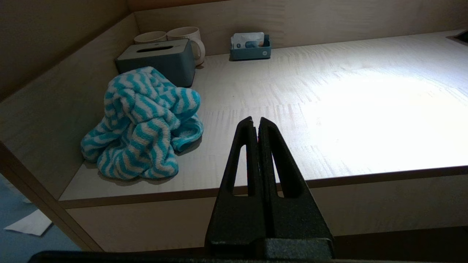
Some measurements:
Going by the picture, should the cloth located at (150, 125) be shifted right or left to make it more off-centre?
Left.
If air were blown at the cloth located at (150, 125) from the outside inward toward the photo's middle, which way would the cloth located at (150, 125) be pushed, left or right?
Right.
